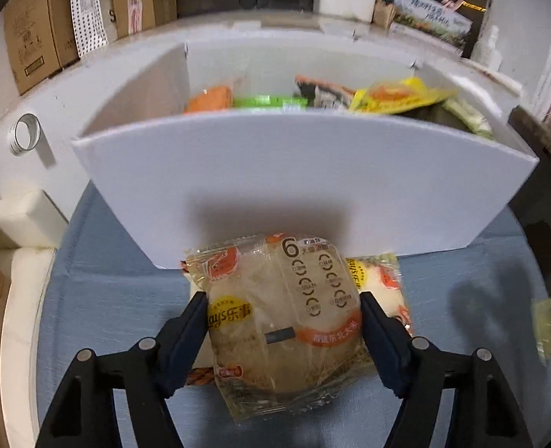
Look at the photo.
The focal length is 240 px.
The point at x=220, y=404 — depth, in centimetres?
11.3 cm
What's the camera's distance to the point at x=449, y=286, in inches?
6.2 in
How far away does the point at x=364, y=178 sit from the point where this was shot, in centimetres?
10.2 cm
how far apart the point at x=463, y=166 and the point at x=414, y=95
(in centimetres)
7.6 cm
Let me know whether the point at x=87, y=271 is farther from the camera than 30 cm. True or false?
False
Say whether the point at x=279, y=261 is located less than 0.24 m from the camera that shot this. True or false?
True
